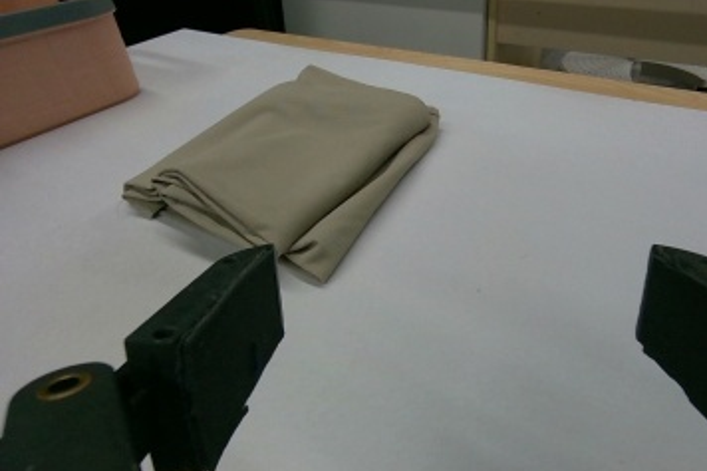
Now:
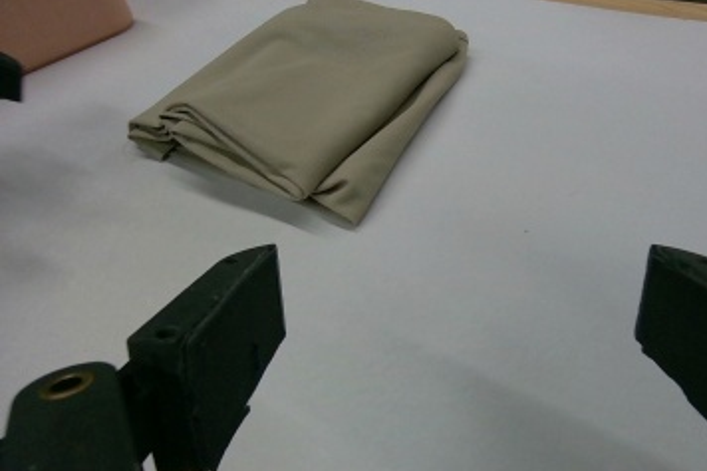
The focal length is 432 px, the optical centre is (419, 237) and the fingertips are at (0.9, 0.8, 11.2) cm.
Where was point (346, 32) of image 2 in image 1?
[328, 107]
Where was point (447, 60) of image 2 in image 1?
[419, 133]
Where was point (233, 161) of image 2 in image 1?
[215, 222]
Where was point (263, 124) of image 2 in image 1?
[244, 189]
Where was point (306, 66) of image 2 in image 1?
[290, 137]
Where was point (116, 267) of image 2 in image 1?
[98, 317]
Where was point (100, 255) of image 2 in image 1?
[84, 305]
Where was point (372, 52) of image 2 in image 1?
[350, 125]
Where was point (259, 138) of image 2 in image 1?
[239, 201]
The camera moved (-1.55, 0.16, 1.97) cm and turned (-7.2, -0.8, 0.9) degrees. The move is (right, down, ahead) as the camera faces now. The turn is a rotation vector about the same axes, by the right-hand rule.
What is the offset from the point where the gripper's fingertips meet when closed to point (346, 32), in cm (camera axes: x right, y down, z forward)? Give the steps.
Match in image 1: (328, 107)
Lens distortion: small
With the camera's turn undone = (328, 107) rotated by (7.2, 0.8, -0.9) degrees = (328, 47)
Parallax in x = 328 - 346 = -18 px
Pixels from centre = 328 - 419 = -91 px
Depth = (focal length × move right - pixels from centre × move ahead) / parallax = (432 × (-1.55) - (-91) × 1.97) / (-18) = (-669.6 - (-179.27)) / (-18) = -490.33 / (-18) = 27.2 cm
Right of the camera = (x - centre x) × depth / focal length = (346 - 419) × 27.2 / 432 = -4.6 cm
Down from the camera = (y - centre y) × depth / focal length = (32 - 237) × 27.2 / 432 = -12.9 cm
Offset = (right, down, depth) - fingertips = (-4.6, -12.9, 27.2) - (0.9, 0.8, 11.2) = (-5.5, -13.7, 16.0) cm
Is that point where the fingertips would close? no
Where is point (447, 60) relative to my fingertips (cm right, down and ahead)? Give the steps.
Match in image 1: (419, 133)
Lens distortion: small
With the camera's turn undone = (419, 133) rotated by (7.2, 0.8, -0.9) degrees = (423, 73)
Parallax in x = 423 - 447 = -24 px
Pixels from centre = 423 - 419 = 4 px
Depth = (focal length × move right - pixels from centre × move ahead) / parallax = (432 × (-1.55) - 4 × 1.97) / (-24) = (-669.6 - 7.88) / (-24) = -677.48 / (-24) = 28.2 cm
Right of the camera = (x - centre x) × depth / focal length = (447 - 419) × 28.2 / 432 = 1.8 cm
Down from the camera = (y - centre y) × depth / focal length = (60 - 237) × 28.2 / 432 = -11.6 cm
Offset = (right, down, depth) - fingertips = (1.8, -11.6, 28.2) - (0.9, 0.8, 11.2) = (0.9, -12.4, 17.0) cm
Is that point where the fingertips would close? no
